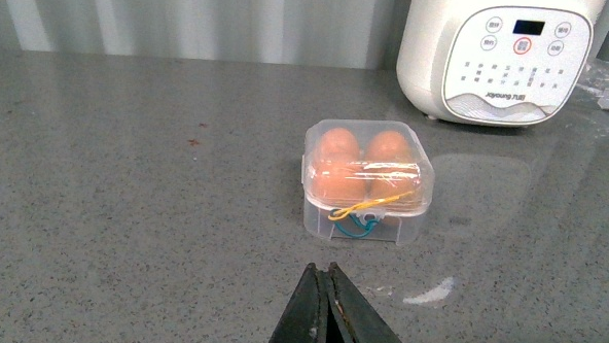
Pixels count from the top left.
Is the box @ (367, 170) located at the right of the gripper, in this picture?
Yes
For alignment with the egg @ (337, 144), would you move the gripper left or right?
right
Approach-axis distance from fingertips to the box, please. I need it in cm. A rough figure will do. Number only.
19
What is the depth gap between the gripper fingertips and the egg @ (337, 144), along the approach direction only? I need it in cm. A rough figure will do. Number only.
24
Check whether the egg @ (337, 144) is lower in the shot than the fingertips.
No
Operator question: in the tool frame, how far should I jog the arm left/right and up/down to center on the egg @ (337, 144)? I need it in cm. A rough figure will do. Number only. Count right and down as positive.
4, 7
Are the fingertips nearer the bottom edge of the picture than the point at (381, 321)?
No
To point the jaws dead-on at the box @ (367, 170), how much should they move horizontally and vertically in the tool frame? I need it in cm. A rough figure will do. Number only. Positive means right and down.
6, 7
